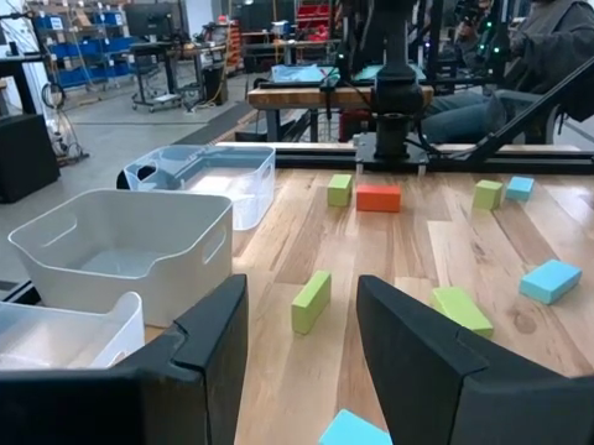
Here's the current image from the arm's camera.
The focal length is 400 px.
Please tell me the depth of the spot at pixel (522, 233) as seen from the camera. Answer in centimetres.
50.5cm

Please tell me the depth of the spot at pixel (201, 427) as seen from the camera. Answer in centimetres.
6.0cm

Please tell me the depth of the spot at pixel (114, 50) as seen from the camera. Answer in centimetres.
508.4cm

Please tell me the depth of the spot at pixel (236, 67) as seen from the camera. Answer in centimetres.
533.1cm

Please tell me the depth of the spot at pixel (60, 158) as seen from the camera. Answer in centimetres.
373.9cm

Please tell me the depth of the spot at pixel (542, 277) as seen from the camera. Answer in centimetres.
38.9cm

